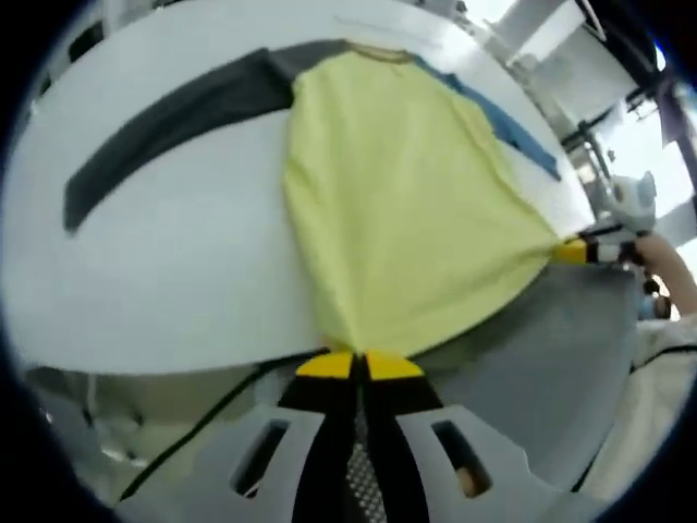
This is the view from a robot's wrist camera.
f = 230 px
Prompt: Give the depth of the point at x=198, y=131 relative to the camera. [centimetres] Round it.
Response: About 16 cm

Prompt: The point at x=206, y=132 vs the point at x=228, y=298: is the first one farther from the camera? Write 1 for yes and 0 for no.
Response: 1

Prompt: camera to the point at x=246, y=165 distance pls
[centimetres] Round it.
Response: About 17 cm

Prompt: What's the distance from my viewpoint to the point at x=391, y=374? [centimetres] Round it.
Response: About 9 cm

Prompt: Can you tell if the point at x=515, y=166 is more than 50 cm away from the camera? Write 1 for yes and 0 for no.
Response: 0

